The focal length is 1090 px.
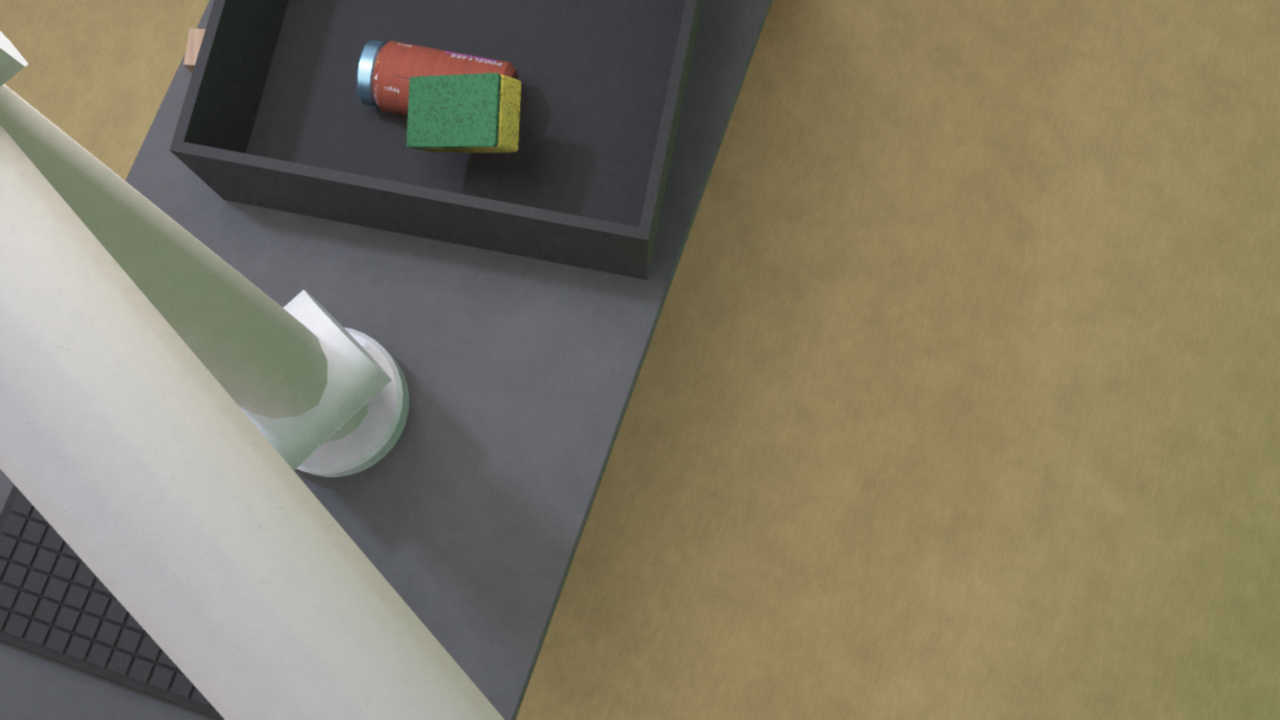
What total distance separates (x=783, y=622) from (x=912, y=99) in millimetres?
840

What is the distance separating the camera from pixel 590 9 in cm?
105.0

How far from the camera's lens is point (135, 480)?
371mm

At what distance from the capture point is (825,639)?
1575 millimetres

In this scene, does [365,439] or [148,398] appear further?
[365,439]

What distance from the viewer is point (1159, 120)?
5.683ft

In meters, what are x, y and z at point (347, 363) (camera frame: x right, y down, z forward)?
(-0.221, 0.003, 0.826)

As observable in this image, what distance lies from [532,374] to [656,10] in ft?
1.22

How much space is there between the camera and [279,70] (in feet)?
3.40

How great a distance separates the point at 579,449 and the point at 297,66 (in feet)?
1.49

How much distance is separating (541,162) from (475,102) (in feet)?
0.41

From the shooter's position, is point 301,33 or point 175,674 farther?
point 301,33

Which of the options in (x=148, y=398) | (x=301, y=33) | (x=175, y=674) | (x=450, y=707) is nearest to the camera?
(x=148, y=398)

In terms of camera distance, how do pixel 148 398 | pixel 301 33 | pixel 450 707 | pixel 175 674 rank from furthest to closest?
pixel 301 33 → pixel 175 674 → pixel 450 707 → pixel 148 398

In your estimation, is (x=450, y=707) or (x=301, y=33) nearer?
(x=450, y=707)

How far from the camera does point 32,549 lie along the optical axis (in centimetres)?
93.5

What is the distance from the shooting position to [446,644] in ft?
3.07

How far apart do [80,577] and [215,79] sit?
1.441 feet

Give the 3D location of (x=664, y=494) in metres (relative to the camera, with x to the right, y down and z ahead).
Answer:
(0.036, 0.199, 1.616)

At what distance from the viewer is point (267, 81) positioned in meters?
1.03

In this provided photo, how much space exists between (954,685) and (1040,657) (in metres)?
0.13

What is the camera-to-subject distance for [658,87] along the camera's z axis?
1.03 m

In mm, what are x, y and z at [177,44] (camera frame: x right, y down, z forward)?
(-743, -507, 1757)
